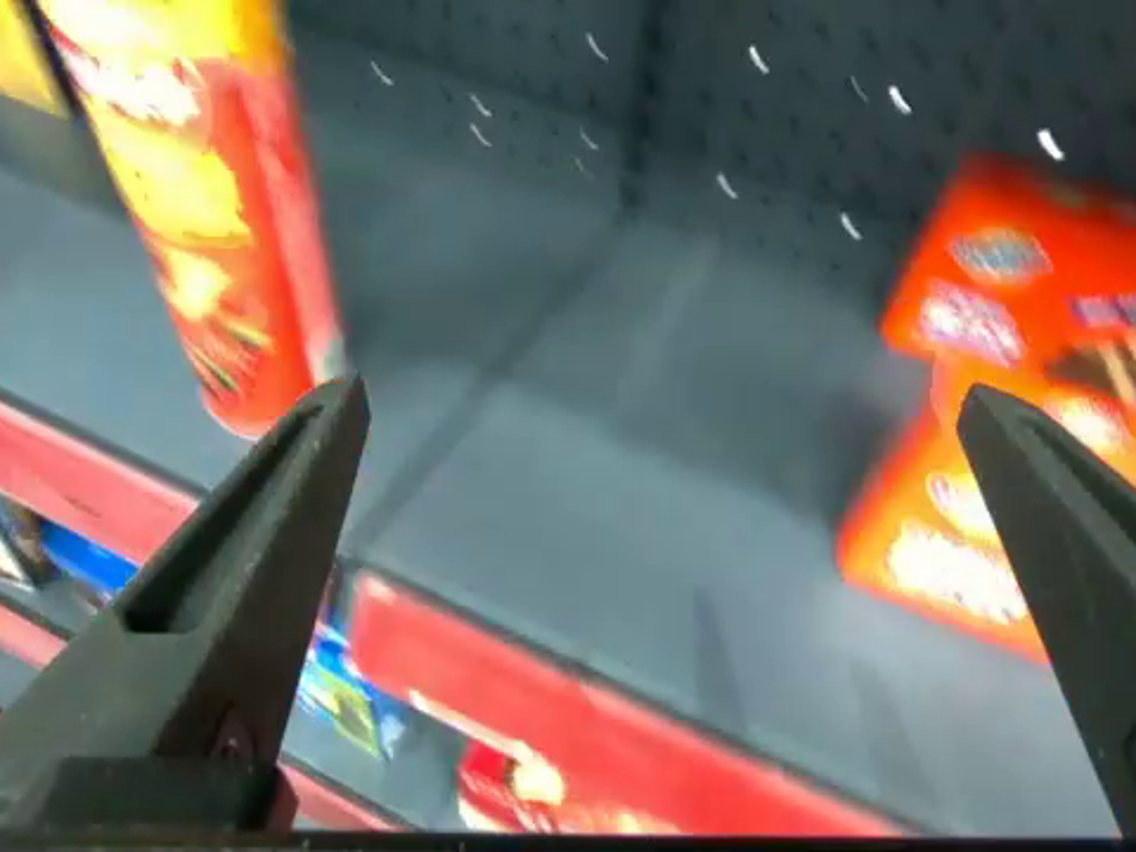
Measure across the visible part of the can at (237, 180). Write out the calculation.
True span ≈ 6.2 cm
Edge pixels: (135, 224), (303, 153)
Span in pixels = √((303 − 135)² + (224 − 153)²) = 182 px
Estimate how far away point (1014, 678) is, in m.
0.30
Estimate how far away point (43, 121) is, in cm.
50.4
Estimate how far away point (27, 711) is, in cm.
6.7
